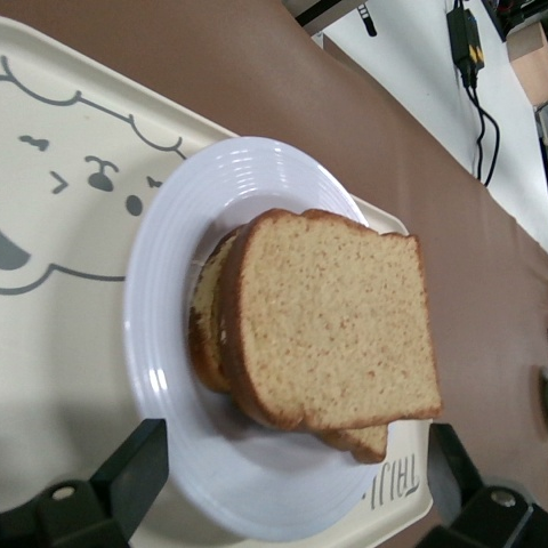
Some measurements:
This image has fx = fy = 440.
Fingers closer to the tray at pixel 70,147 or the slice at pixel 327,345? Of the slice at pixel 327,345 and the tray at pixel 70,147, the manipulator's fingertips sit nearer to the slice.
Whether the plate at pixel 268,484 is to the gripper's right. no
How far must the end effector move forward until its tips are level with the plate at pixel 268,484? Moving straight along its axis, the tool tip reaches the level of the plate at pixel 268,484 after 5 centimetres.
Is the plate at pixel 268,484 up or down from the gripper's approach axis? For pointing at the plate at pixel 268,484, the required vertical shift in the tool frame is down.
